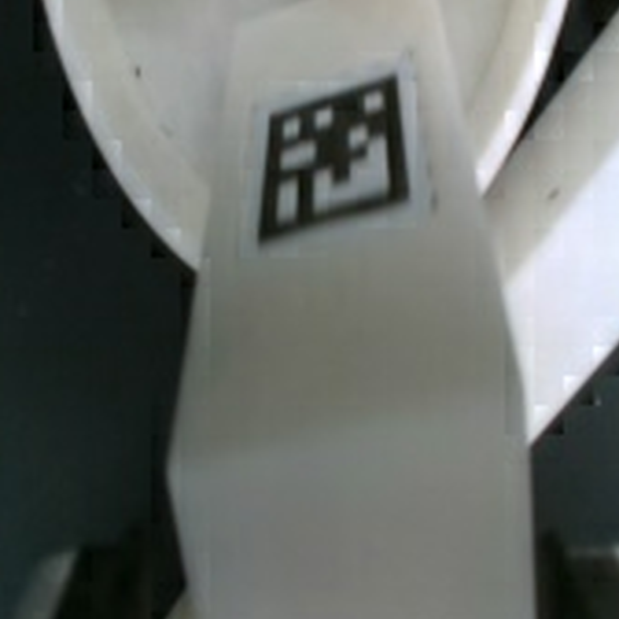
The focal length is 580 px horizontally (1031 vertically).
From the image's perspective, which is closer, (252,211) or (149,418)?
(252,211)

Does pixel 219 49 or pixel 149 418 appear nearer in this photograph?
pixel 219 49

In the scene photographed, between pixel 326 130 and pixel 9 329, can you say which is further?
pixel 9 329

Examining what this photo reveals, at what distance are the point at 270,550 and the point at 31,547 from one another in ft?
0.48

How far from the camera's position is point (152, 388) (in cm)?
16.2

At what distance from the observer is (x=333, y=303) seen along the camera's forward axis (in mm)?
61

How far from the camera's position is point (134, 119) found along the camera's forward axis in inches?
4.82

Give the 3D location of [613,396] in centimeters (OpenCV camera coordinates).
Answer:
(7.9, 1.3, 15.4)

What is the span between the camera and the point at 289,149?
0.08m

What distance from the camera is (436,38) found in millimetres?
85

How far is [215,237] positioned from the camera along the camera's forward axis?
7.3 cm

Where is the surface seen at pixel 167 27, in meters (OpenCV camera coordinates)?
(-0.031, -0.035, 0.127)

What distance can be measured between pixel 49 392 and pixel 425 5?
0.407 ft

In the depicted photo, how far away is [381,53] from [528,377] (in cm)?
5.6

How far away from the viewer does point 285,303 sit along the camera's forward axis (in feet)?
0.21

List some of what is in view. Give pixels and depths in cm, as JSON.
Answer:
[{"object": "seat", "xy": [116, 53], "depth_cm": 12.3}, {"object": "held leg", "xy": [337, 281], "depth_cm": 6.3}]

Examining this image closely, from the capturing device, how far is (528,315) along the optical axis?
11.7 cm

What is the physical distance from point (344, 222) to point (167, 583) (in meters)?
0.13
